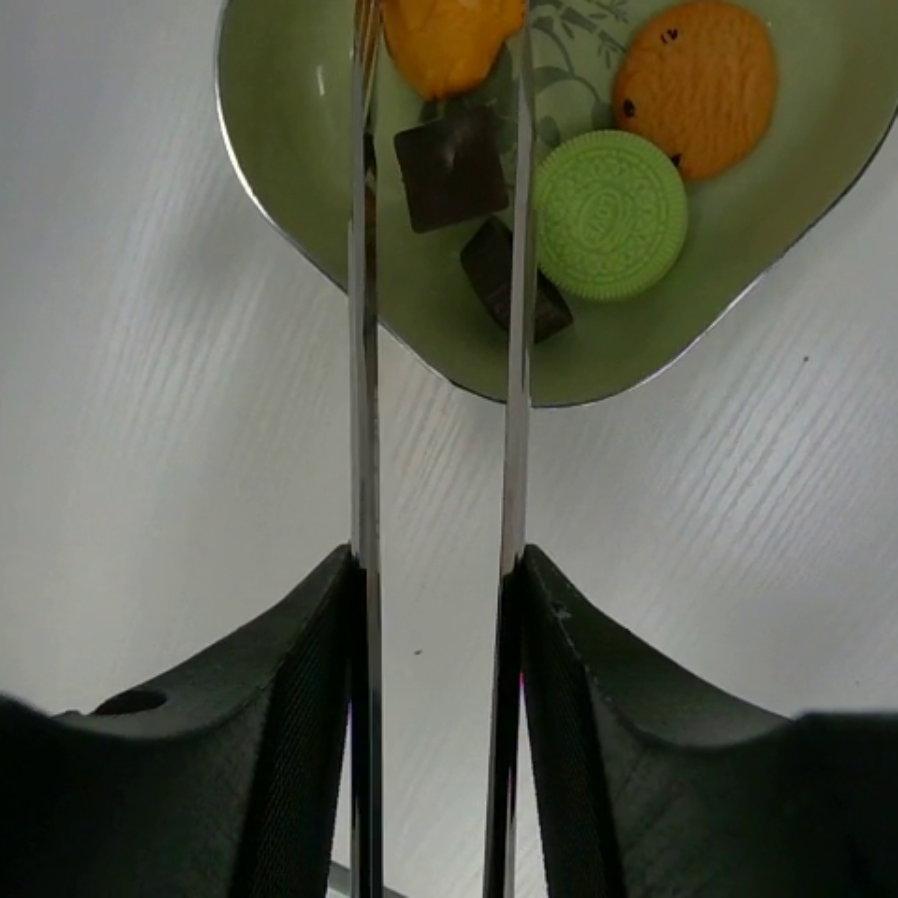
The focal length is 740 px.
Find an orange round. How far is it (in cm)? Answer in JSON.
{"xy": [444, 42], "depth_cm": 18.4}
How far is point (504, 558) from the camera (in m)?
0.234
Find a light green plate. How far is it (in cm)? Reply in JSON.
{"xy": [848, 51], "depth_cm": 17.0}
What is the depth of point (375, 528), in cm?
24.4
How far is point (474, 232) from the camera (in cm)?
20.5
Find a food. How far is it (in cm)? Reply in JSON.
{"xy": [610, 197], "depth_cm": 19.0}
